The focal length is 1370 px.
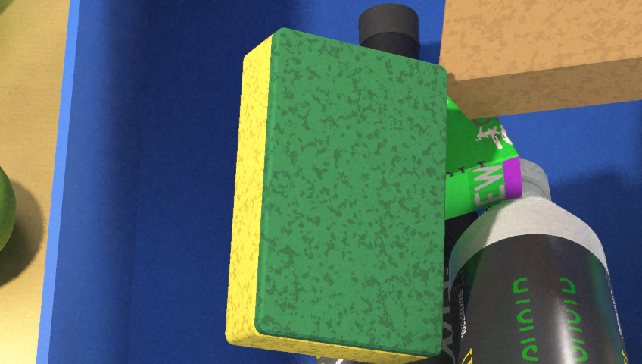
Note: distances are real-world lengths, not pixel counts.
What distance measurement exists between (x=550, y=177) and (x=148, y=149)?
0.202 meters

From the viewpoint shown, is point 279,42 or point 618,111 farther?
point 618,111

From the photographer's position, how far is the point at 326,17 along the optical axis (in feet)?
2.392

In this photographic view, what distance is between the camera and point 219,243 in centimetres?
66.6

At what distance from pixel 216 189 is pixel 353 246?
19.7 cm

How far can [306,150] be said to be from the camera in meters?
0.496

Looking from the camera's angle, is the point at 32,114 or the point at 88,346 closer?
the point at 88,346

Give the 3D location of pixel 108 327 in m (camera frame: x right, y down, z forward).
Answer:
(-0.091, 0.062, 0.585)

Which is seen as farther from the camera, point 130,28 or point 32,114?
point 32,114

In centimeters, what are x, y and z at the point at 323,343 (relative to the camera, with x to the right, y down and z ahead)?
(0.1, 5.7, 48.9)

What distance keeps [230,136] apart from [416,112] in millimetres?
191

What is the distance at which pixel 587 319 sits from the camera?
0.493 m

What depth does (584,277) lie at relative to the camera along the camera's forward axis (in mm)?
515

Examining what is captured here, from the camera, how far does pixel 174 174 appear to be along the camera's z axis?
68.5 centimetres

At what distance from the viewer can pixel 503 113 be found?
558 millimetres

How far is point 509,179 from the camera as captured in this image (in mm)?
557

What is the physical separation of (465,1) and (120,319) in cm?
21.2
